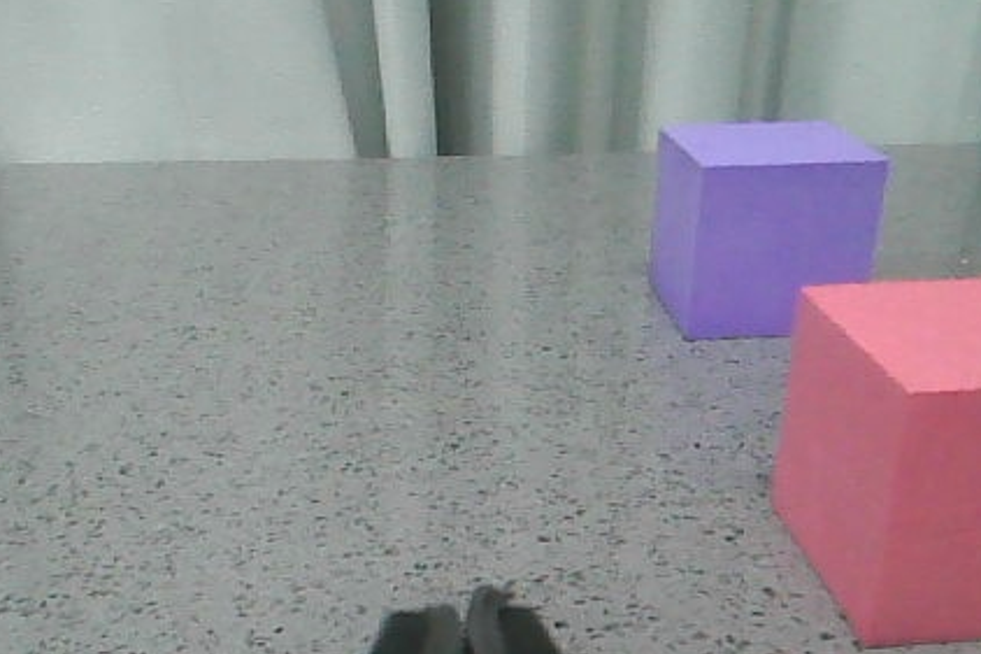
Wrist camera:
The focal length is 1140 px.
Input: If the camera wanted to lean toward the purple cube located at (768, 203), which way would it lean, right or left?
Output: Right.
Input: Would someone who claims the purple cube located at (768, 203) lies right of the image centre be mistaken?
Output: No.
